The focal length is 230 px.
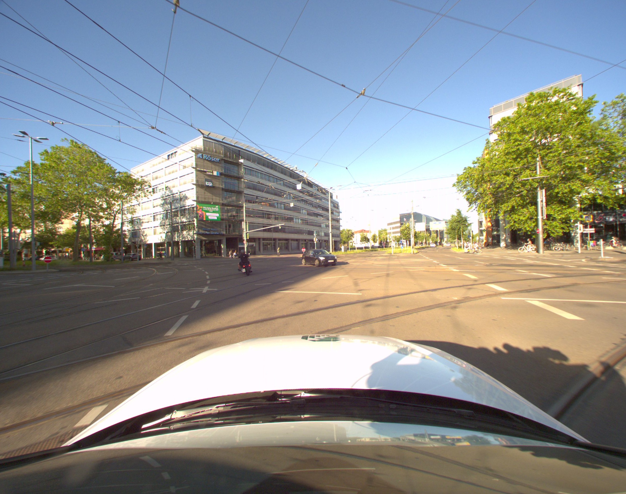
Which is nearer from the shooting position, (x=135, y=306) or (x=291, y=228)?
(x=135, y=306)

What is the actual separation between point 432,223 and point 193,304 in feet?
226

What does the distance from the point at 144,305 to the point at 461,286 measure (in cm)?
1017

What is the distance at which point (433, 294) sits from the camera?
22.5ft

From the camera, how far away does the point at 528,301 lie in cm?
573

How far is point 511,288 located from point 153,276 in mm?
18774

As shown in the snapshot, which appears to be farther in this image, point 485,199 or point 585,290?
point 485,199

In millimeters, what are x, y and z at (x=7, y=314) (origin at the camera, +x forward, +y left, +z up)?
(6329, 8383, -1836)

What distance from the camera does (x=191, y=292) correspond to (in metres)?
8.79

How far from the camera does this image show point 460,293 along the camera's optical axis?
6.98 m

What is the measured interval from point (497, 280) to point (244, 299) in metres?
9.43

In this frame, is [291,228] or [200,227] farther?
[291,228]

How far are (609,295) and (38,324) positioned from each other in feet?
45.5

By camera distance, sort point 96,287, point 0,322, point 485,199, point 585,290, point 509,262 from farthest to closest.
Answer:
point 485,199 → point 509,262 → point 96,287 → point 585,290 → point 0,322

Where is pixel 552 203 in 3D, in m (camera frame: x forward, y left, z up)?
(34.53, -34.62, 6.16)

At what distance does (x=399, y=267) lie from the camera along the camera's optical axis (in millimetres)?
15672

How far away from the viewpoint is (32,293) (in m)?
9.85

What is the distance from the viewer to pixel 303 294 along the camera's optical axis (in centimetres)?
749

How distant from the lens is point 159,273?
17.5 meters

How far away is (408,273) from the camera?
12137 millimetres

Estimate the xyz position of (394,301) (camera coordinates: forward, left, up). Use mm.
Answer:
(6232, -2068, -1466)

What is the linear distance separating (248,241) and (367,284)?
5101cm

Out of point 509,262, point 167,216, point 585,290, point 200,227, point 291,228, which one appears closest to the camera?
point 585,290
